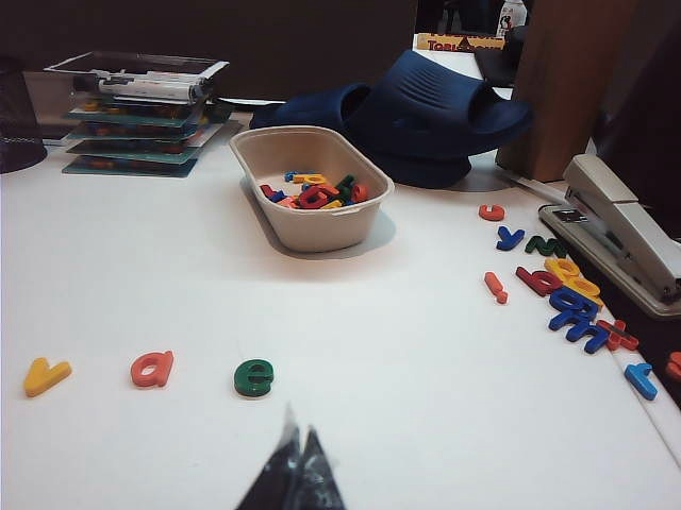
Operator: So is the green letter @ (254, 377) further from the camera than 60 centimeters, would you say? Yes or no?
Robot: no
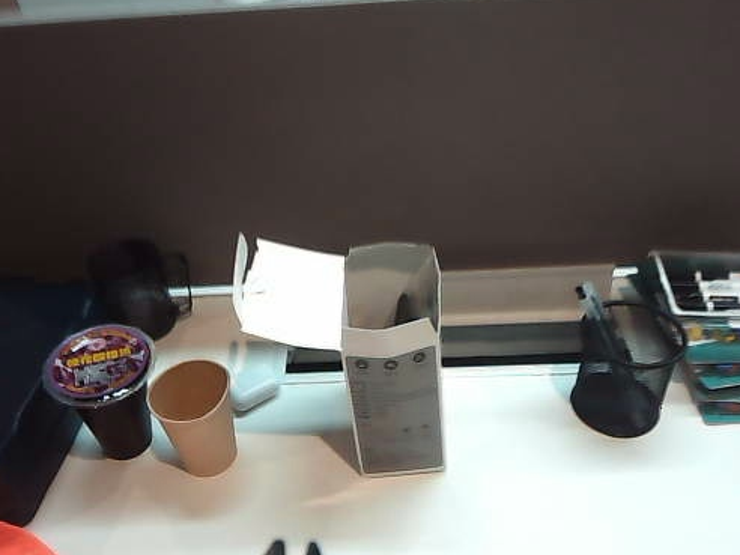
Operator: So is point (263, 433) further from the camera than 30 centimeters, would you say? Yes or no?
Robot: yes
